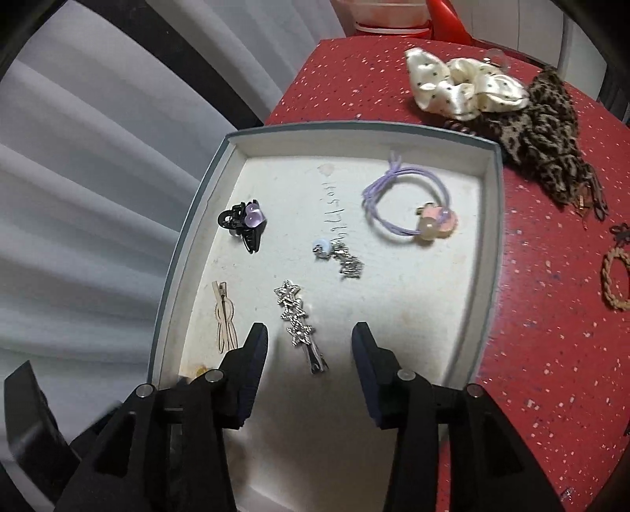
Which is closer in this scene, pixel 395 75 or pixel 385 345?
pixel 385 345

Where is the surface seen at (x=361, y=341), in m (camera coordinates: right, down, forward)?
(0.024, 0.033, 0.103)

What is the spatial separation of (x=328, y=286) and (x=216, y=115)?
1.146 feet

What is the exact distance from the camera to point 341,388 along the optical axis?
0.436 ft

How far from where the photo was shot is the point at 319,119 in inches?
7.68

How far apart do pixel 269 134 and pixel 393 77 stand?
0.14m

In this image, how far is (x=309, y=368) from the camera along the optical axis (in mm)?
144

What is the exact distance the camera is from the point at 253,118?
49.9cm

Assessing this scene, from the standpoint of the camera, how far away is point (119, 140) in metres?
0.20

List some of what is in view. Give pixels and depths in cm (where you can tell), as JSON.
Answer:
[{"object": "leopard scrunchie", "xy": [547, 134]}, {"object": "cream scrunchie", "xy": [465, 89], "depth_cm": 10.6}, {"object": "small silver charm", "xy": [341, 258], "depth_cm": 15.0}, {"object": "beige clip", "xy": [225, 315], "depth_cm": 17.9}, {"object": "white tray", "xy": [492, 244], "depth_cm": 9.8}, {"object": "silver star clip", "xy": [299, 323], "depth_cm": 15.2}]

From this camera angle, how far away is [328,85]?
20.5 cm

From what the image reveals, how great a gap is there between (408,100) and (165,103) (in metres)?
0.31

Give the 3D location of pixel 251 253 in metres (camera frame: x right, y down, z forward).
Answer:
(-0.043, -0.012, 0.180)

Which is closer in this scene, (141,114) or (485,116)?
(485,116)

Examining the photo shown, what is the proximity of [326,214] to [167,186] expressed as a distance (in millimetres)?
270

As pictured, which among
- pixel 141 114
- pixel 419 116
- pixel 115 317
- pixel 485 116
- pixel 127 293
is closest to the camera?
pixel 485 116

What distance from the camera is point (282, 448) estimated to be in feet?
0.45

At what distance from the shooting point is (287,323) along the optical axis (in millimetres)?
156
